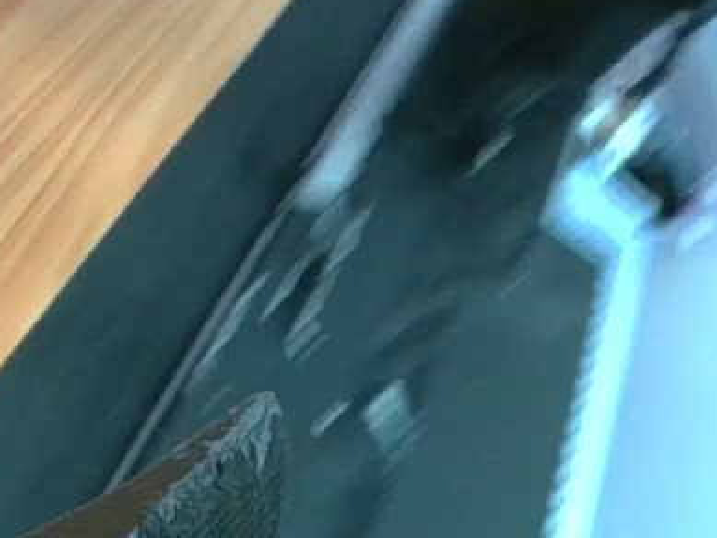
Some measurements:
the surface at <317, 212> distance from lens ... 16 inches
distance from camera to the surface at <646, 334> ... 19 inches
the surface at <397, 234> camera range ... 16 inches
distance camera to the surface at <708, 400> ... 18 inches
the surface at <476, 109> distance from viewpoint ... 19 inches
